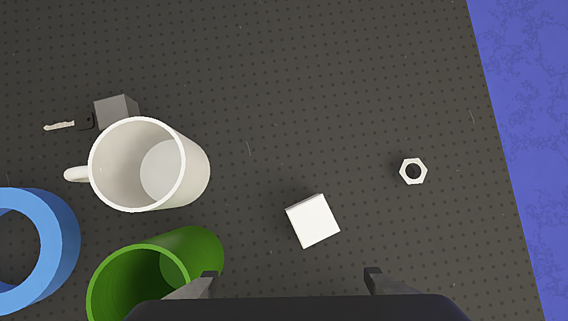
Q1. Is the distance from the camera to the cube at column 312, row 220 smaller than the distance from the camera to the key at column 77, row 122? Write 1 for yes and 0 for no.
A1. 1

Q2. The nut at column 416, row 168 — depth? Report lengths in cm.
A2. 28.5 cm

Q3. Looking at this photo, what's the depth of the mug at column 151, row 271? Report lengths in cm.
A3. 25.1 cm

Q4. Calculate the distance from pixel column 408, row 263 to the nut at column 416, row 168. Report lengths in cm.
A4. 9.8 cm

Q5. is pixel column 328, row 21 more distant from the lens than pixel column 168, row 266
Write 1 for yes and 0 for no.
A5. 1

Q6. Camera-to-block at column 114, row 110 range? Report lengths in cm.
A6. 26.1 cm

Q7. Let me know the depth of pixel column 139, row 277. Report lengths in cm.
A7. 23.0 cm

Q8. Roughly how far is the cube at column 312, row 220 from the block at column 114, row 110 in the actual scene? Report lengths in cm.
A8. 21.4 cm

